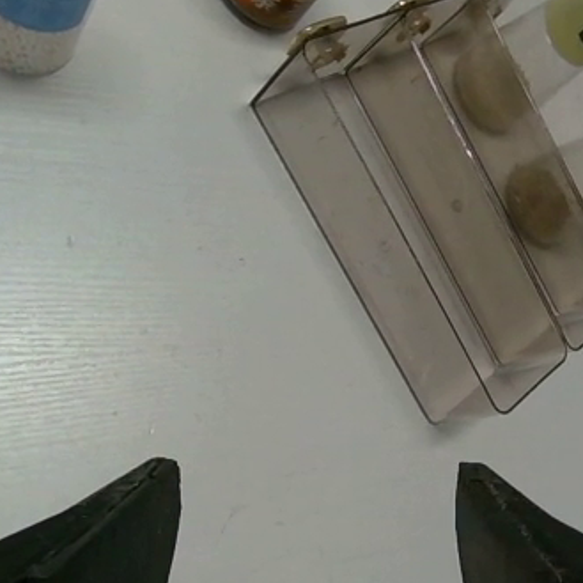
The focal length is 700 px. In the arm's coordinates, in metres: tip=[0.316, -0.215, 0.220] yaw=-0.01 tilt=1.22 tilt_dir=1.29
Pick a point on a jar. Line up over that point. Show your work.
Jar: pixel (16, 15)
Spot straight below the gripper: (69, 525)
Gap right in the image: about -0.055 m
Gap up in the image: about 0.207 m
Image right, in the arm's axes = (cos(yaw), sin(yaw)) = (cos(-0.01), sin(-0.01)) = (1.000, -0.010)
Image up, in the arm's axes = (-sin(yaw), cos(yaw)) = (0.010, 1.000)
Move = gap right * image right + gap up * image up = -0.055 * (1.000, -0.010) + 0.207 * (0.010, 1.000) = (-0.053, 0.208) m
New position = tip + move = (0.316, -0.215) + (-0.053, 0.208) = (0.263, -0.007) m
Length of the move = sqrt((-0.053)^2 + 0.208^2) = 0.215 m
Lined up before moving (within 0.02 m)? 0.215 >= 0.02, so no
